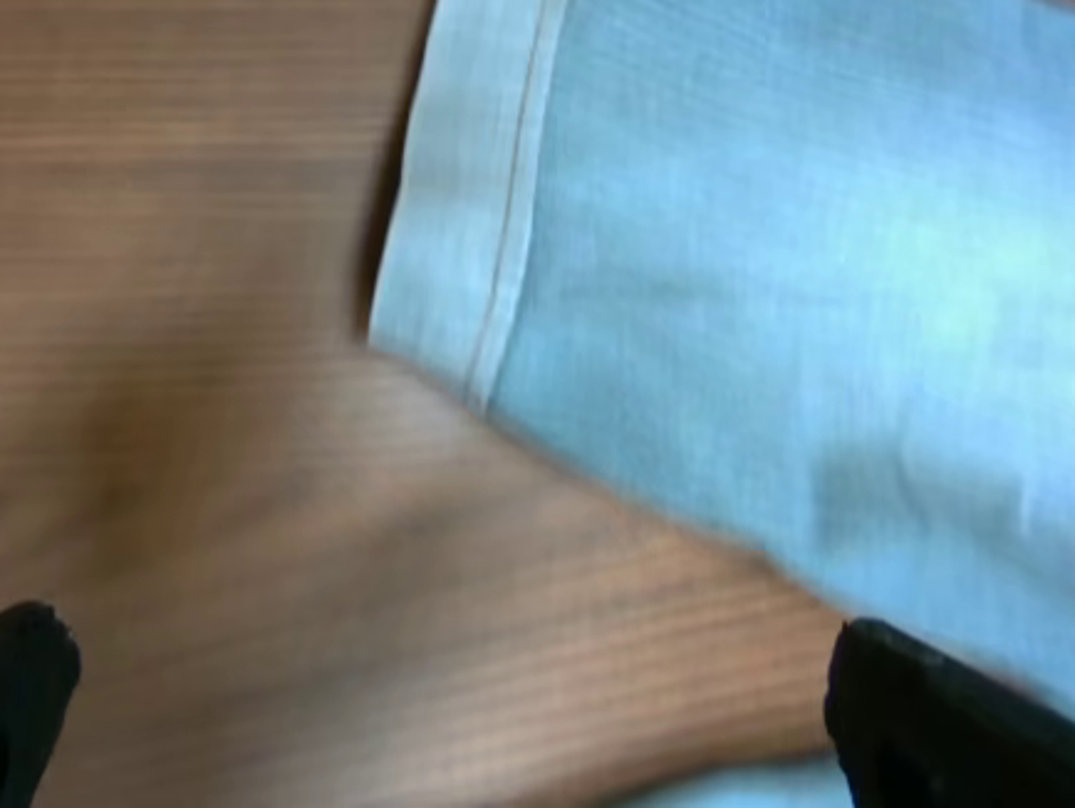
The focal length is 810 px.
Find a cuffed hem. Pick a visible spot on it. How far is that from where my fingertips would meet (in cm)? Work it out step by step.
Where the fingertips would meet: at (442, 649), depth: about 9.5 cm
Cuffed hem: at (444, 303), depth: about 23.3 cm
Forward = object depth - fingertip depth = 23.3 - 9.5 = 13.8 cm
Right of the fingertips: about -0.1 cm
Down from the fingertips: about -5.1 cm
Straight-line distance = sqrt(forward^2 + right^2 + down^2) = sqrt(13.8^2 + (-0.1)^2 + (-5.1)^2) = 14.7 cm
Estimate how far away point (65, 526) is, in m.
0.22
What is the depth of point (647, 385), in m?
0.24
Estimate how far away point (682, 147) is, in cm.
24.3
